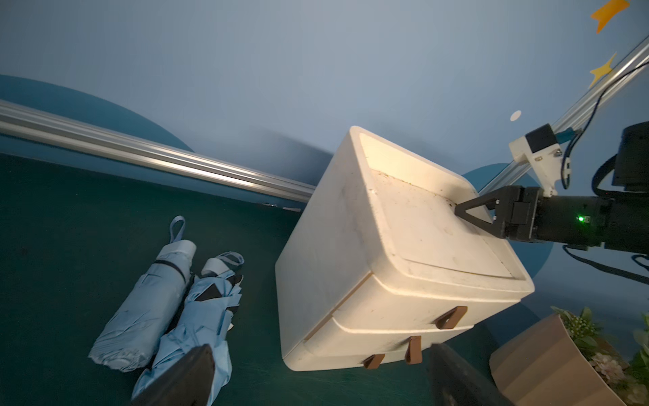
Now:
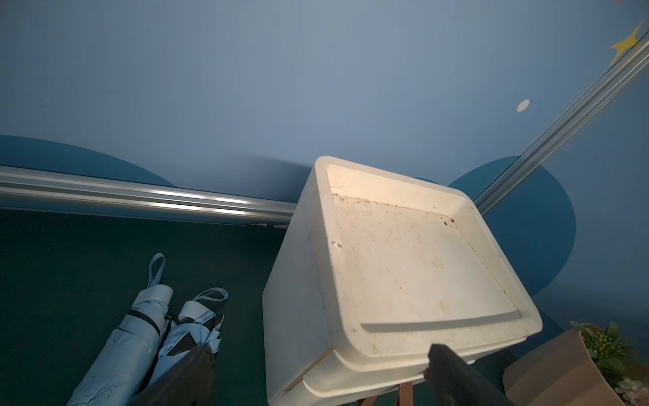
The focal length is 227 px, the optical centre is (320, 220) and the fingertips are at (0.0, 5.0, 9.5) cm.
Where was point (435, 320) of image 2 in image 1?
[451, 268]
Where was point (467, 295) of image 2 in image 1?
[473, 258]
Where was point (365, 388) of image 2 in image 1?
[384, 331]
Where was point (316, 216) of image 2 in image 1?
[351, 172]
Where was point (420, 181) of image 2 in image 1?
[433, 163]
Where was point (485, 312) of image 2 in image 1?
[488, 272]
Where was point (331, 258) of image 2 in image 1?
[370, 201]
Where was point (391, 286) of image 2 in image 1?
[413, 237]
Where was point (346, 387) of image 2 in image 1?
[369, 328]
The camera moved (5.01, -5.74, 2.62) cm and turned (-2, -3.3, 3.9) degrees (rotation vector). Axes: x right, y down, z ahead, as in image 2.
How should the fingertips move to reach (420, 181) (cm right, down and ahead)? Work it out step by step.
Same point in image 1: (433, 163)
Lens distortion: small
Corrected for the turn = (433, 163) rotated by (2, 3.3, -3.9) degrees = (446, 144)
Parallax in y = 144 - 181 = -37 px
Pixels from centre = 144 - 220 = -76 px
Depth = (focal length * move down - pixels from centre * move ahead) / parallax = (227 * (-5.74) - (-76) * 2.62) / (-37) = (-1302.98 - (-199.12)) / (-37) = -1103.86 / (-37) = 29.8 cm
Right of the camera ≈ 13.1 cm
Down from the camera ≈ -4.7 cm
From the fingertips = (right, down, depth) - fingertips = (13.1, -4.7, 29.8) - (0.0, 5.0, 9.5) = (13.1, -9.7, 20.3) cm
Is that point where the fingertips would close? no
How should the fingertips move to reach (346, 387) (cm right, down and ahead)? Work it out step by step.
Same point in image 1: (369, 328)
Lens distortion: small
Corrected for the turn = (369, 328) rotated by (2, 3.3, -3.9) degrees = (389, 316)
Parallax in y = 316 - 387 = -71 px
Pixels from centre = 316 - 220 = 96 px
Depth = (focal length * move down - pixels from centre * move ahead) / parallax = (227 * (-5.74) - 96 * 2.62) / (-71) = (-1302.98 - 251.52) / (-71) = -1554.5 / (-71) = 21.9 cm
Right of the camera ≈ 2.5 cm
Down from the camera ≈ 15.0 cm
From the fingertips = (right, down, depth) - fingertips = (2.5, 15.0, 21.9) - (0.0, 5.0, 9.5) = (2.5, 10.0, 12.4) cm
Is that point where the fingertips would close? no
